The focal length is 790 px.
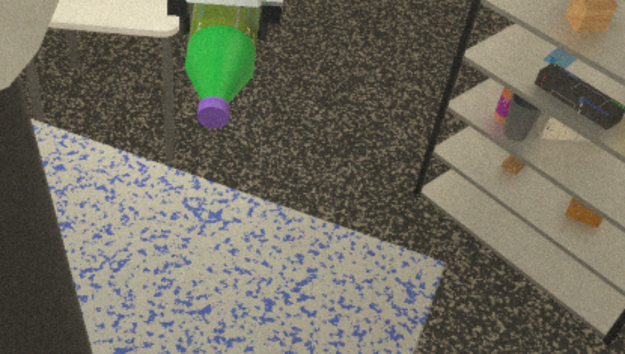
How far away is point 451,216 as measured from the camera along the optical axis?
2228 mm

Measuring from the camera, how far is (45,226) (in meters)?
0.399

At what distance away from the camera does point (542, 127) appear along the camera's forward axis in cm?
199.4

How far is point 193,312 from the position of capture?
94.2cm

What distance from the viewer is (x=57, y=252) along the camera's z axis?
424mm

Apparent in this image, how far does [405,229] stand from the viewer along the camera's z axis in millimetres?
2188

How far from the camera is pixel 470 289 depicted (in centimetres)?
206.8
